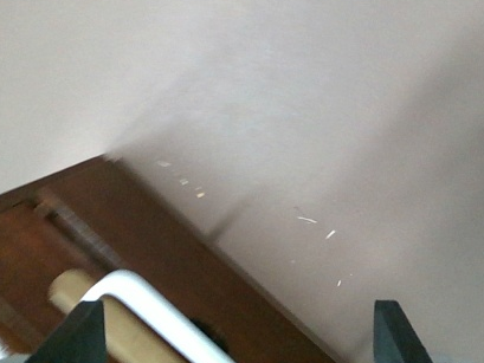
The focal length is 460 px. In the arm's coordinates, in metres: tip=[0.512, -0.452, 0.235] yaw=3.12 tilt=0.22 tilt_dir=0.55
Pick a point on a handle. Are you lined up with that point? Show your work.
Handle: pixel (184, 329)
Where the gripper would land: (307, 154)
Error right in the picture ≈ -0.058 m
Error up in the picture ≈ -0.071 m
Picture right, in the arm's axes = (cos(yaw), sin(yaw)) = (cos(3.12), sin(3.12)) = (-1.000, 0.022)
Picture up, in the arm's axes = (-sin(yaw), cos(yaw)) = (-0.022, -1.000)
Move = error right × picture right + error up × picture up = -0.058 × (-1.000, 0.022) + (-0.071) × (-0.022, -1.000) = (0.060, 0.070) m
Target = tip + move = (0.512, -0.452) + (0.060, 0.070) = (0.572, -0.382) m
Length of the move = √(0.060² + 0.070²) = 0.092 m
Lined up (within 0.02 m)? 0.092 ≥ 0.02, so no
